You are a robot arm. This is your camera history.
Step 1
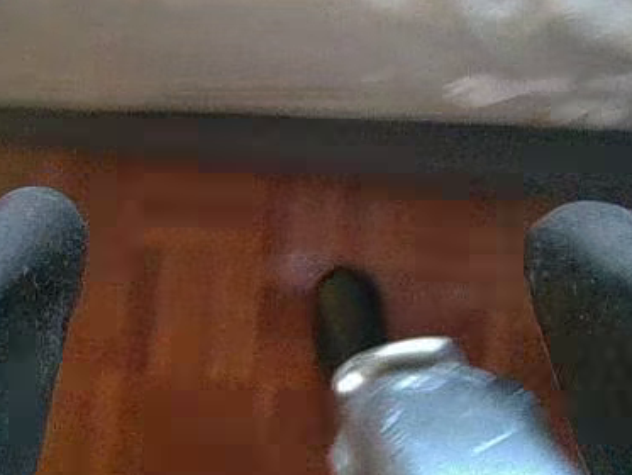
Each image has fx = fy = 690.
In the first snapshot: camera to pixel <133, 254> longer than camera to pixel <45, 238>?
Yes.
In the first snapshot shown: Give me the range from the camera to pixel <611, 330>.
Around 8.4 cm.
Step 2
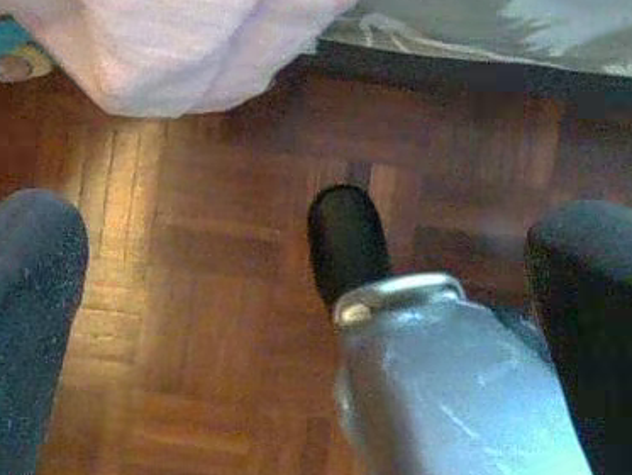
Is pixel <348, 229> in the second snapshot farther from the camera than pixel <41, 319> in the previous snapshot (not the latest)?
Yes.
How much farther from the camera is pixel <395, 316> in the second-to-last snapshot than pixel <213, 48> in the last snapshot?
43.7 cm.
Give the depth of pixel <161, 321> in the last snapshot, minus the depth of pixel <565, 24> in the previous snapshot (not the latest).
40.1 cm.
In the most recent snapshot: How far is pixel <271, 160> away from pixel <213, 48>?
Around 37.7 cm.
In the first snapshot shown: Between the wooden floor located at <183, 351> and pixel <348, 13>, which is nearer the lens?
Pixel <348, 13>.
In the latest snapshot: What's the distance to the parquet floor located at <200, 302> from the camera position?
Around 68.0 cm.
